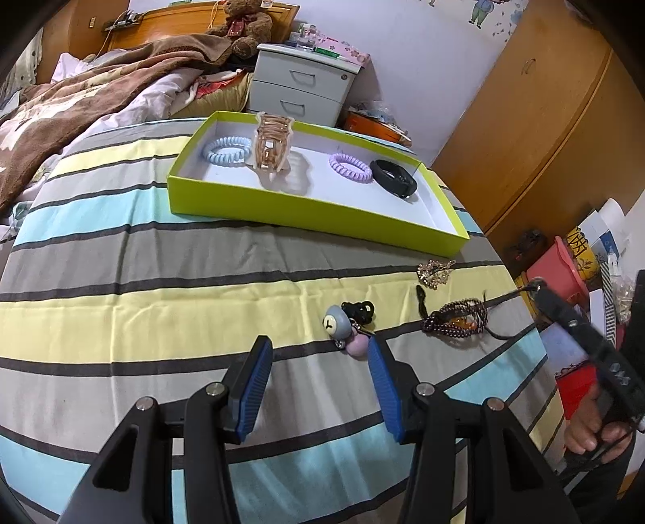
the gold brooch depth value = 221 mm.
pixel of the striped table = (161, 258)
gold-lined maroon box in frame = No.
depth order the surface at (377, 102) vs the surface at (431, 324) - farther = The surface at (377, 102).
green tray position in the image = (306, 212)
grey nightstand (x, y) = (302, 81)
